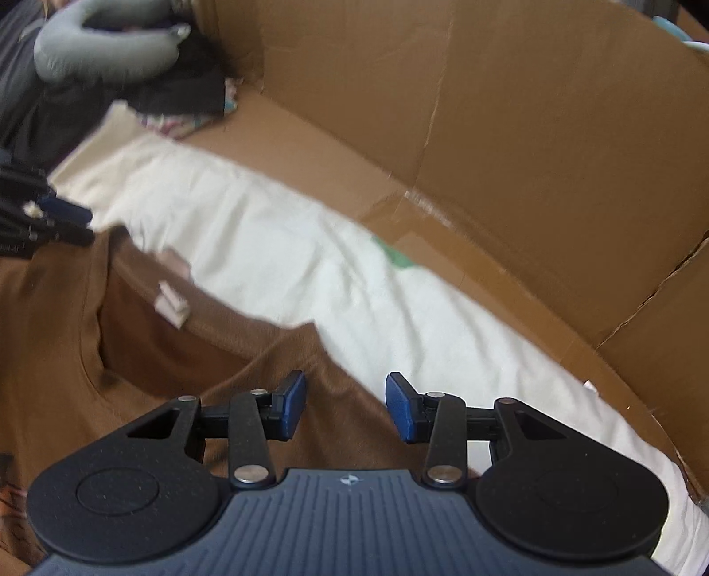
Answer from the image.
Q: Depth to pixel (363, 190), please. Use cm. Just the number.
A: 28.9
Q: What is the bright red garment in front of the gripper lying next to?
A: The garment is brown, not bright red, and it lies next to a white cloth.
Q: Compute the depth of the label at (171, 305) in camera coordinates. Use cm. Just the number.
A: 18.3
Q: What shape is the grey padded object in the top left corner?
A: Curved, like a U
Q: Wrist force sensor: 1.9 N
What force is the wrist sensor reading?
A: 1.9 N
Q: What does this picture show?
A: A black gripper with blue tips is held over a brown garment and a white cloth, with cardboard behind them and another gripper at the left edge.
